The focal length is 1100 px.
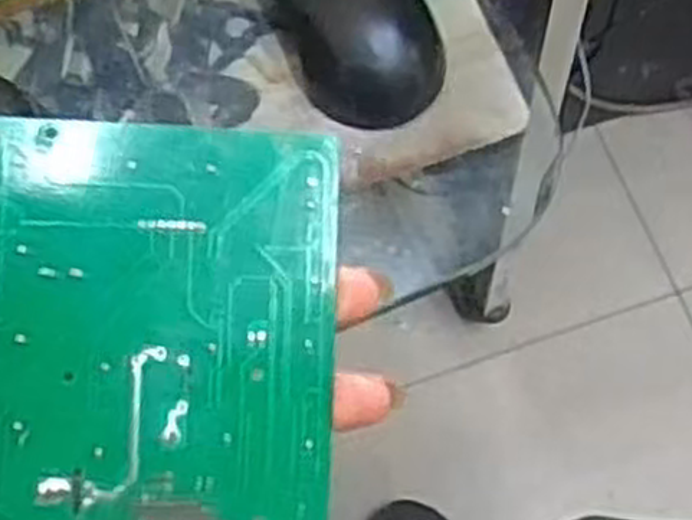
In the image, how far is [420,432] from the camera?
1104 mm

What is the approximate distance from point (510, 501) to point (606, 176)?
42.0 centimetres

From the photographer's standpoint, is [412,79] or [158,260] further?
[412,79]

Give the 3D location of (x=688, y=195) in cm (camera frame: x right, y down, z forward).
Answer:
(40.6, -7.7, 129.8)

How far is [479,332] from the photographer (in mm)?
1217

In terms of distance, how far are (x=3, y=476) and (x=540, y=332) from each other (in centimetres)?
99.1

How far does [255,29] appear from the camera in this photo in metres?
0.514

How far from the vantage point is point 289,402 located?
29.6 cm

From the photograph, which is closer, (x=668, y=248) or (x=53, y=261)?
(x=53, y=261)

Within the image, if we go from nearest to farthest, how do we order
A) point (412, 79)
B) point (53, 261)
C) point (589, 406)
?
point (53, 261), point (412, 79), point (589, 406)

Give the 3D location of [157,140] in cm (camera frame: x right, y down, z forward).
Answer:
(-4.9, -3.1, 28.5)

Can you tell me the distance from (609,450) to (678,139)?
41.1 cm

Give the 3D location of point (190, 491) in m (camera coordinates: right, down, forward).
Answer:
(-0.040, 0.060, 0.289)

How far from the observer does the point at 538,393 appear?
1184 mm

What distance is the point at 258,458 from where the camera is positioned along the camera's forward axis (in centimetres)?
29.5

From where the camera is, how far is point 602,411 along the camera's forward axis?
3.838 feet

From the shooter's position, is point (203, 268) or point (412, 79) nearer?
point (203, 268)

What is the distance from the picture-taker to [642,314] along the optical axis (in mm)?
1233

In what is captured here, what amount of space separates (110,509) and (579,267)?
1.037 meters

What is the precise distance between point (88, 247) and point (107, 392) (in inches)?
1.47

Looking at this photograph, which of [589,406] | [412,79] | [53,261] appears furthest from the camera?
[589,406]

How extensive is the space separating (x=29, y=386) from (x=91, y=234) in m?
0.041

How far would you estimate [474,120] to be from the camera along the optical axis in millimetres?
493
